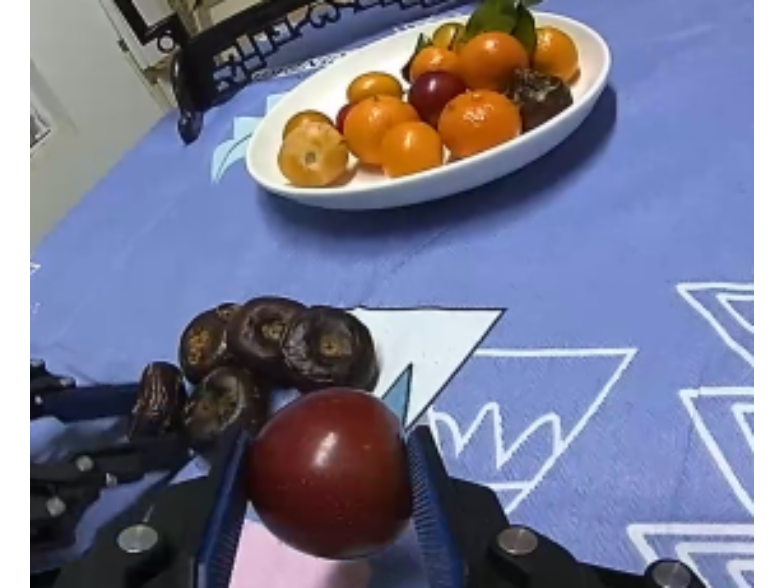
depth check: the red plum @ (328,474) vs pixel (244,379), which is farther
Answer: pixel (244,379)
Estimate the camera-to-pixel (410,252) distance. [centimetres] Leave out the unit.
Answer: 27.0
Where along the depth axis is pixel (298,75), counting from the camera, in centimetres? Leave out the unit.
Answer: 55.2
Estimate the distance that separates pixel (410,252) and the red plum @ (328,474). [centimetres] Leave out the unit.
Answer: 17.7
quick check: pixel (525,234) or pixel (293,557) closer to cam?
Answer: pixel (293,557)
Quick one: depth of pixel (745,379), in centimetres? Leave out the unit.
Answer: 15.7
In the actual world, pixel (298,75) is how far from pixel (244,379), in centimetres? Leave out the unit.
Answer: 44.7
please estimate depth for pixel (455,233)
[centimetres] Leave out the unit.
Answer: 26.8
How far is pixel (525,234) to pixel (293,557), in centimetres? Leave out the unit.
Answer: 17.7
